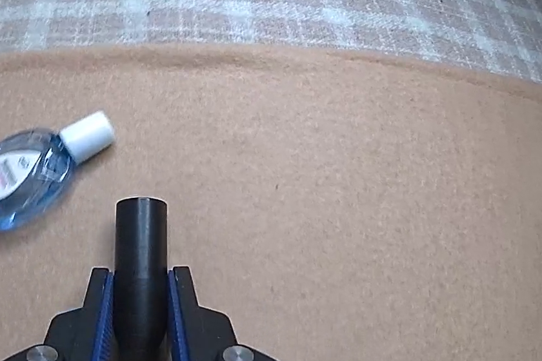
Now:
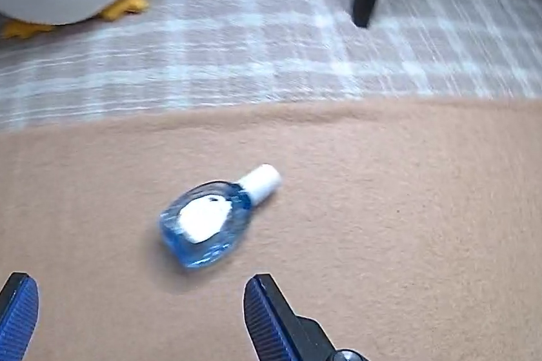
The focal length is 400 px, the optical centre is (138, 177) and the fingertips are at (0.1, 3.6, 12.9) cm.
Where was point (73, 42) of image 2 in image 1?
out of view
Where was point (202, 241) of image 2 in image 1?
[3, 199]
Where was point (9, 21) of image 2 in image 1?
out of view
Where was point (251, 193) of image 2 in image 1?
[70, 146]
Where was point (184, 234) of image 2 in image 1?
out of view
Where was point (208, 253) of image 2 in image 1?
[15, 214]
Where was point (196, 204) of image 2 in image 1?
[4, 155]
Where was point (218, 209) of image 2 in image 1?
[25, 163]
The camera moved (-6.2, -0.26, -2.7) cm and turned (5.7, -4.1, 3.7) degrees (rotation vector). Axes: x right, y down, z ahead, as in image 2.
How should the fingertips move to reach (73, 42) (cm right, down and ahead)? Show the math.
Match in image 1: out of view, so can't triangulate
Depth ≈ 25.3 cm
Right of the camera ≈ -4.3 cm
Down from the camera ≈ -9.0 cm
From the fingertips = (right, down, depth) - fingertips = (-4.3, -9.0, 25.3) - (0.1, 3.6, 12.9) = (-4.4, -12.6, 12.4) cm
Between the fingers? no
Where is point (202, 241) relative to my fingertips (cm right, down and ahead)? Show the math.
Match in image 1: (3, 199)
Lens distortion: small
Without the rotation = (3, 199) rotated by (-5.7, 4.1, -3.7) degrees = (36, 246)
Parallax in x = 36 - 202 = -166 px
Pixels from centre = 36 - 138 = -102 px
Depth = (focal length * move right - pixels from centre * move ahead) / parallax = (400 * (-6.2) - (-102) * (-2.7)) / (-166) = (-2480 - 275.4) / (-166) = -2755.4 / (-166) = 16.6 cm
Right of the camera = (x - centre x) * depth / focal length = (202 - 138) * 16.6 / 400 = 2.7 cm
Down from the camera = (y - centre y) * depth / focal length = (241 - 177) * 16.6 / 400 = 2.7 cm
From the fingertips = (right, down, depth) - fingertips = (2.7, 2.7, 16.6) - (0.1, 3.6, 12.9) = (2.6, -0.9, 3.7) cm
Between the fingers? no
